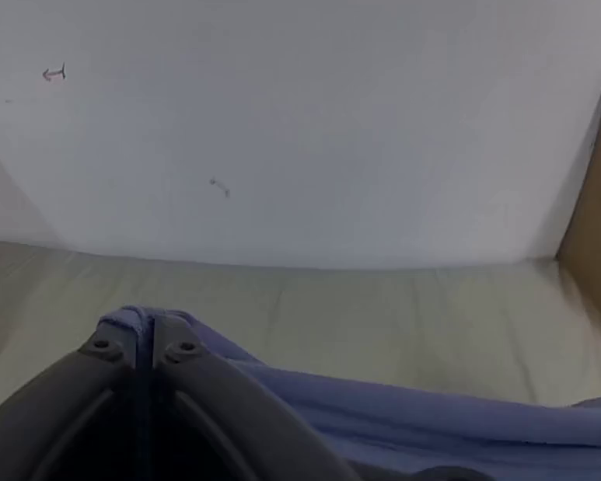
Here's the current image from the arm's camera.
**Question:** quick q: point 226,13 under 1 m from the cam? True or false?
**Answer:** True.

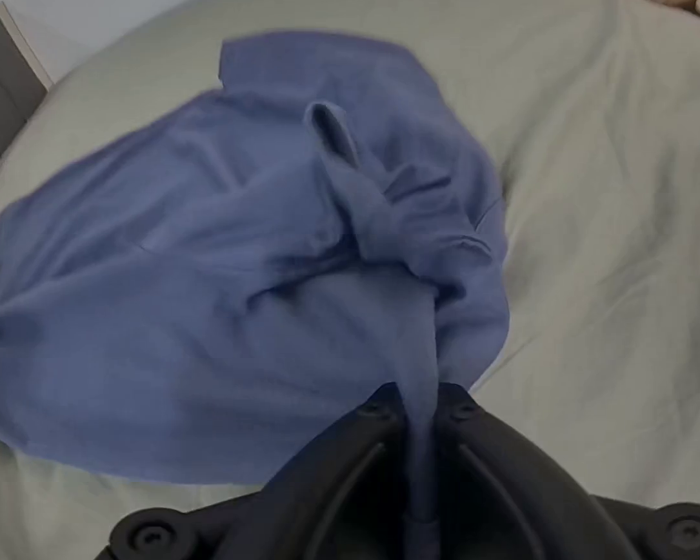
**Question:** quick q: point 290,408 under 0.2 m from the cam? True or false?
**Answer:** True.

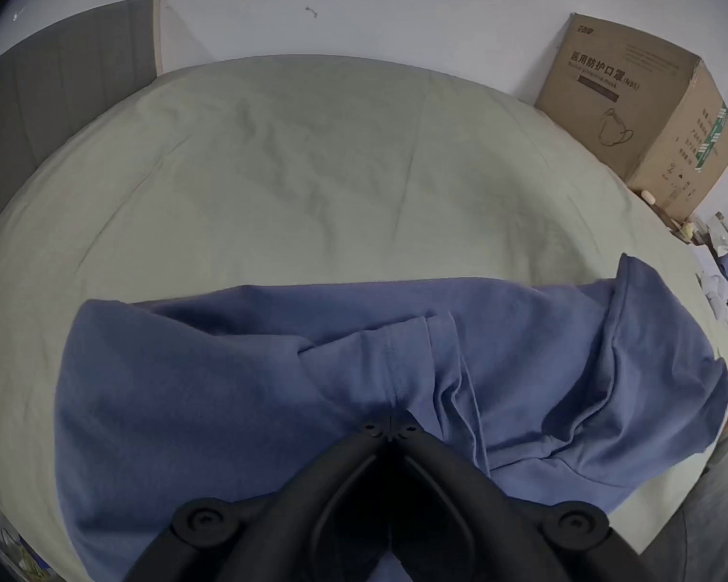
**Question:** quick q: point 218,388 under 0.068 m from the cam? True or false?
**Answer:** False.

